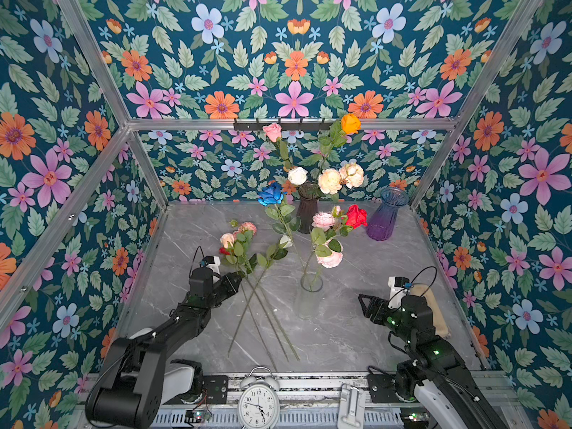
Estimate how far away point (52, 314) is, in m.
0.67
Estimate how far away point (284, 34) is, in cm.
74.2
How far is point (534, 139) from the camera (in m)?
0.69
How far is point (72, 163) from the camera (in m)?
0.73
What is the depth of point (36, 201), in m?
0.62
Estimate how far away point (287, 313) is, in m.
0.90
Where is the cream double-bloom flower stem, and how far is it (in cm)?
(331, 180), 77.6 cm
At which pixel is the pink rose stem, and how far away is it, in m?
(272, 131), 0.845 m
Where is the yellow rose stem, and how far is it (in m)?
(350, 123), 0.861 m
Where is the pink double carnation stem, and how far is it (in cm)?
(328, 250), 64.0 cm
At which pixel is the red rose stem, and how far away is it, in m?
(356, 217), 0.595 m
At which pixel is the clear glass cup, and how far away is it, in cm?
(311, 286), 79.2 cm
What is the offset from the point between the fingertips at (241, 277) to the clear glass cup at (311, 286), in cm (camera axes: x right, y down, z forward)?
22.6, 0.6, -10.4
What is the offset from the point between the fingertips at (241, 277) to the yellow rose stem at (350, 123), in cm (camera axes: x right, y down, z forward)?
36.4, -51.4, -3.6
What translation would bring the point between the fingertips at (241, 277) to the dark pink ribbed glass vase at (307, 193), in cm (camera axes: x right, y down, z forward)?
23.3, -29.3, 3.4
